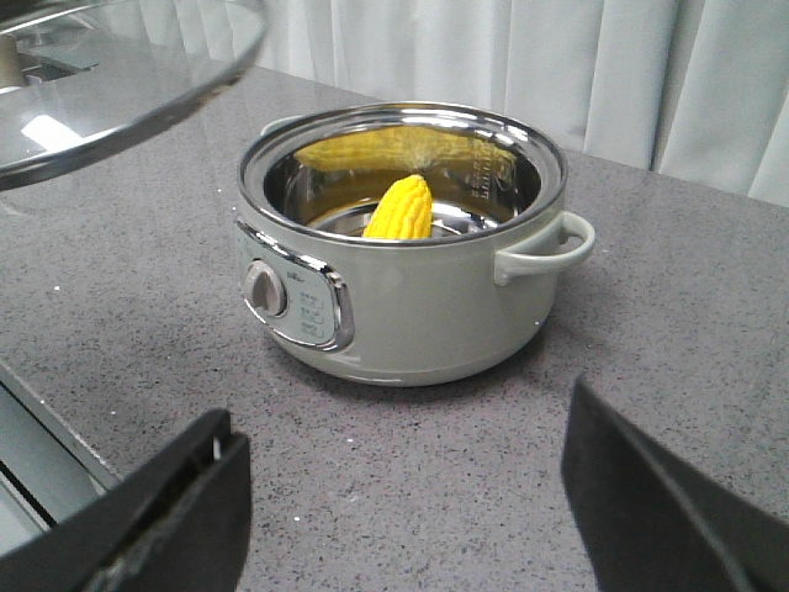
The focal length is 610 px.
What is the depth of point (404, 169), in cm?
54.7
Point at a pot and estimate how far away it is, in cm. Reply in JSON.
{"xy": [376, 311], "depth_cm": 37.5}
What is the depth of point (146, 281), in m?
0.56
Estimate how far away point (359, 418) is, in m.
0.42
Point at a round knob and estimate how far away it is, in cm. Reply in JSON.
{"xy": [264, 290], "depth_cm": 40.2}
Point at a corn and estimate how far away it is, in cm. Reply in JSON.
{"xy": [403, 212], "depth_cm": 47.4}
